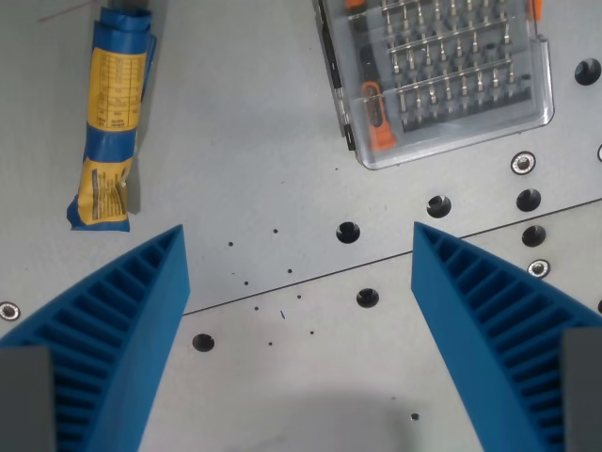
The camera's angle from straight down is 25 deg.
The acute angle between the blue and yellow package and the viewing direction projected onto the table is 17 deg.
